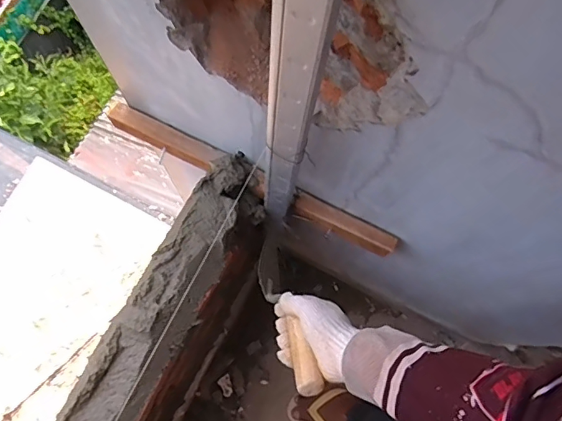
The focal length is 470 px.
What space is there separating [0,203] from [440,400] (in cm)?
260.9

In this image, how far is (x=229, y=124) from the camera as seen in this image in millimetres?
652

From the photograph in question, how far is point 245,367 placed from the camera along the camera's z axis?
4.206 feet

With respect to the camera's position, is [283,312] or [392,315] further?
[392,315]

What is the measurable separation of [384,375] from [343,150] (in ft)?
0.823

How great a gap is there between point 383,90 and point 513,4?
172mm

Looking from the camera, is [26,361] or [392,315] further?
[26,361]

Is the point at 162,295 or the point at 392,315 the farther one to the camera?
the point at 392,315

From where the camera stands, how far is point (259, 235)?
897 millimetres

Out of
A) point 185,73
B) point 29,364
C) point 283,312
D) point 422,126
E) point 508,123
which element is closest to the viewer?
point 508,123

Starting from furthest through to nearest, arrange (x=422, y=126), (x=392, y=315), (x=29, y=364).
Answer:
(x=29, y=364) > (x=392, y=315) > (x=422, y=126)

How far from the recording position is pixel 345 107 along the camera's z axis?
18.91 inches

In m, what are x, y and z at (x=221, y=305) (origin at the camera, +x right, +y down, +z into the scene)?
(-0.120, 0.192, 0.941)

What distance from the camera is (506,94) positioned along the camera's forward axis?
0.339 m

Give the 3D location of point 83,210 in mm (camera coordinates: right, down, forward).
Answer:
(-997, 0, 2304)

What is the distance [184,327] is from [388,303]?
751 millimetres

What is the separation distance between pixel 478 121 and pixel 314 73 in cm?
14.4

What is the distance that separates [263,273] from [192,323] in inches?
5.22

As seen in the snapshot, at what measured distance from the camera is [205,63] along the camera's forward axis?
523mm

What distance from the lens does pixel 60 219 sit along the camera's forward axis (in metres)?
2.323

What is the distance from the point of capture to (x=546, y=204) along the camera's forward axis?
0.457 metres

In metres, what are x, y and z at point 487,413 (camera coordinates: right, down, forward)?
(0.171, 0.169, 0.402)

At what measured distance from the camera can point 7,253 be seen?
7.692 ft
